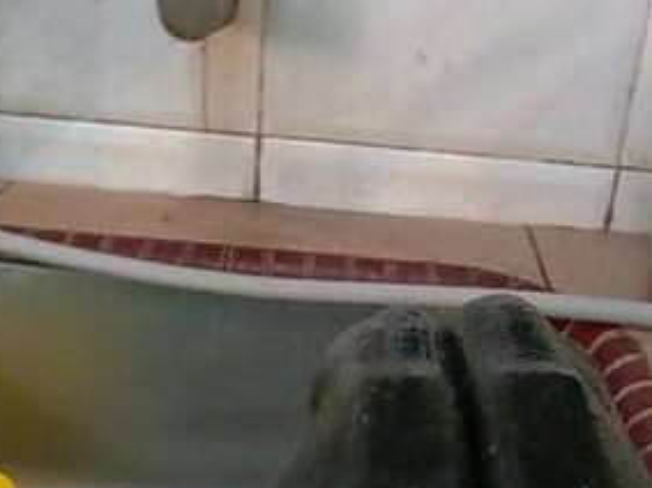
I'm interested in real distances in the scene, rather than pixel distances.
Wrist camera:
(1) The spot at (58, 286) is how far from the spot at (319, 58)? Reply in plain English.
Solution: 175mm
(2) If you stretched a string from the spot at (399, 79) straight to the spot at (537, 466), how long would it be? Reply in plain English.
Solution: They're about 436mm apart.
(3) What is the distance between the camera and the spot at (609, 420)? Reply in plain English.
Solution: About 72mm from the camera.
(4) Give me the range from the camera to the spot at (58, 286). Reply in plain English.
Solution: About 436mm.
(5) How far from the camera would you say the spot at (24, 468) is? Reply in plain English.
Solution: That's 470mm.
